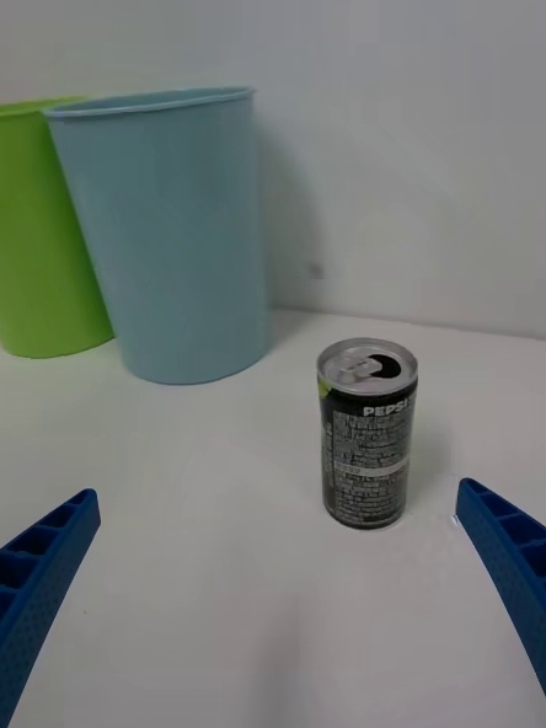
The Euclidean distance from the light blue bin at (170, 229) to point (292, 135) measures 7 inches.
The image puts the light blue bin at (170, 229) at a depth of 14 inches.
Point (401, 347) lies at a distance from point (146, 349) of about 10 inches.
The nearer to the camera, of point (362, 647) and point (62, 469), is point (362, 647).
